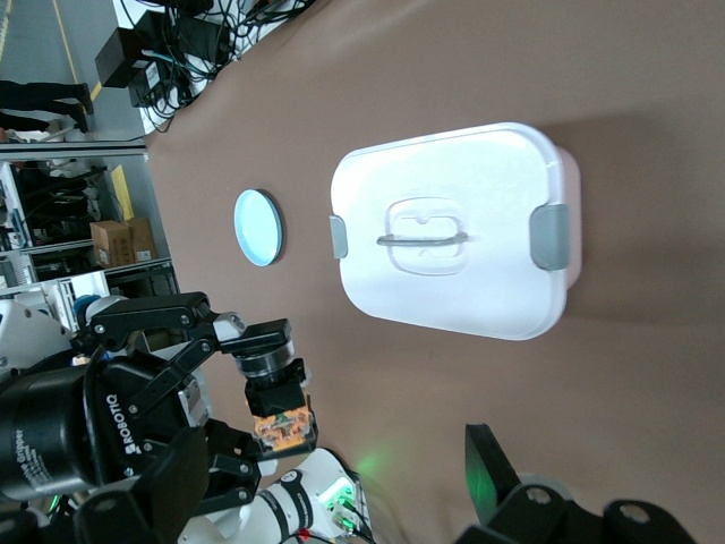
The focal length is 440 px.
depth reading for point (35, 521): 10.4 centimeters
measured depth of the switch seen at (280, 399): 25.8 centimeters
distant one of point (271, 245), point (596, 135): point (271, 245)
